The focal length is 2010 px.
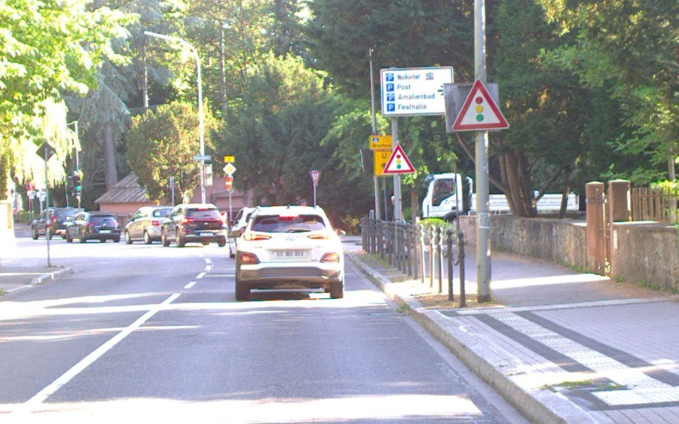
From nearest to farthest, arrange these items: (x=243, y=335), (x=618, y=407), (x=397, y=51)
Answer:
(x=618, y=407), (x=243, y=335), (x=397, y=51)

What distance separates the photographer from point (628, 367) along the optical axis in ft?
55.6

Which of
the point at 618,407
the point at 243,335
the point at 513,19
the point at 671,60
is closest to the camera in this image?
the point at 618,407

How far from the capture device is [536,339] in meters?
20.8

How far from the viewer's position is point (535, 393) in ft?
51.0

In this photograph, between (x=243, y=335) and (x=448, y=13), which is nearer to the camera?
(x=243, y=335)

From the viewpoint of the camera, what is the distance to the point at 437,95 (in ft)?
169

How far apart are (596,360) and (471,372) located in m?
2.03

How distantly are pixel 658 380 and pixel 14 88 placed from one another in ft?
116

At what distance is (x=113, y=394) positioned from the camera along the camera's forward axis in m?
17.1

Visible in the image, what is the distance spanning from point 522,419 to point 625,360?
2.64 m

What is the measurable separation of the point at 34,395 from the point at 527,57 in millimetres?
35370

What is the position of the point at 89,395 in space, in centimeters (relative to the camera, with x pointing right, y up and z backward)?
(-212, -154, -1699)

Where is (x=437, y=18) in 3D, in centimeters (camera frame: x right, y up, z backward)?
(269, 530, -5551)

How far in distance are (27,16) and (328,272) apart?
604 inches

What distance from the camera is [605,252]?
35881mm

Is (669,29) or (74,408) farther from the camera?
(669,29)

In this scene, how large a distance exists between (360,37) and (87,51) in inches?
432

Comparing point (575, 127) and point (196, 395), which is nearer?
point (196, 395)

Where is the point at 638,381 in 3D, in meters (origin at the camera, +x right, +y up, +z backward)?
(2.35, -1.32, -15.88)

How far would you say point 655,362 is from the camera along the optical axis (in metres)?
17.4

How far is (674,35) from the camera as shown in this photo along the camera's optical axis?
30344mm

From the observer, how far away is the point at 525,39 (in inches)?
2201
